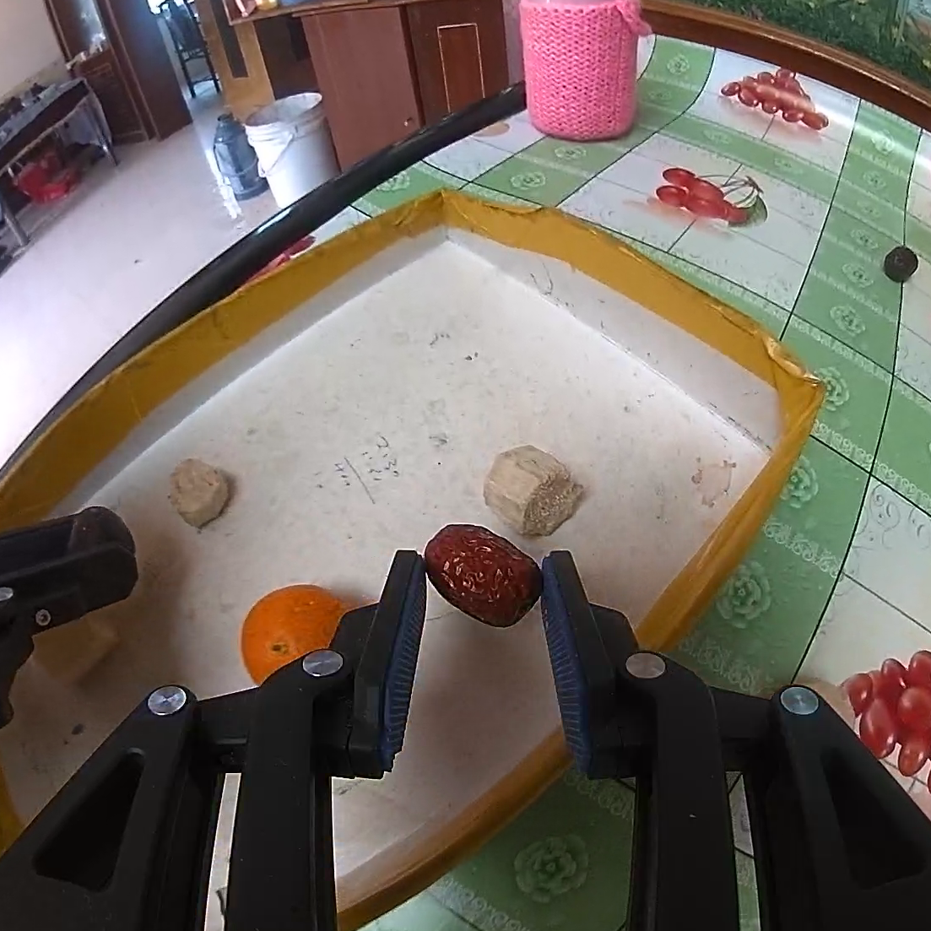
Query: Considering only width, is the wrinkled red date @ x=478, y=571 narrow enough to pass between fingers opened to 4 cm?
(1) Yes
(2) No
Result: (1) Yes
Query: left or right: which way does the small orange fruit @ x=294, y=620 go to reach the wrinkled red date?
(1) right
(2) left
Result: (1) right
